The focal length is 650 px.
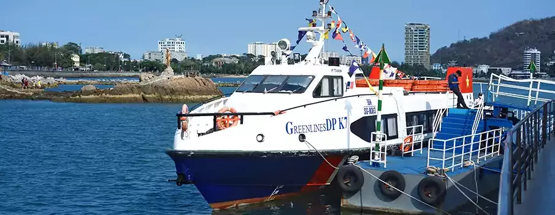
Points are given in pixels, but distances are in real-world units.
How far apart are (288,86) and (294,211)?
10.6 feet

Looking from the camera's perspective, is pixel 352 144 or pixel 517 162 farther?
pixel 352 144

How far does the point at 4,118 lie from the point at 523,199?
4458 centimetres

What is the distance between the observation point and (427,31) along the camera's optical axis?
52344mm

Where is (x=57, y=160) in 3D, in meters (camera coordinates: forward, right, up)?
(25.75, -8.64, -2.06)

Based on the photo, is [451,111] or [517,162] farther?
[451,111]

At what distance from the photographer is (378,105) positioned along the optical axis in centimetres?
1594

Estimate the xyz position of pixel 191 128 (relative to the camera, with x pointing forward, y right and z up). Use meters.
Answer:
(15.41, -2.04, -0.48)

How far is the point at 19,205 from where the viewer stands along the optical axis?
1744 centimetres

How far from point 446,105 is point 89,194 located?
11332mm

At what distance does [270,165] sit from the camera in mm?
15414

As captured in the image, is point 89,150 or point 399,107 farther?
point 89,150

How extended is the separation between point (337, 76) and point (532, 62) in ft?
30.2

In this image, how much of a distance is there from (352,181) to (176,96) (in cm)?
5449

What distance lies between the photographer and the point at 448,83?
20.4 meters

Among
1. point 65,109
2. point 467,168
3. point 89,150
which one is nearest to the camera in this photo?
point 467,168

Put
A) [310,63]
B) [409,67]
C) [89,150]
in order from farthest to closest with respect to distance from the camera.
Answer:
[409,67] → [89,150] → [310,63]

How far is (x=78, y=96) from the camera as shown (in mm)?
69375

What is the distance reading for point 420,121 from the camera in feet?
64.7

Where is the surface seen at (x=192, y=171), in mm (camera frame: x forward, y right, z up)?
(15180, -1963, -1472)

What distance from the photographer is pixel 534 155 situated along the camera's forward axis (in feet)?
38.8

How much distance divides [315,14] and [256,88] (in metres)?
3.49

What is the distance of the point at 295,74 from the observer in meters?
17.5
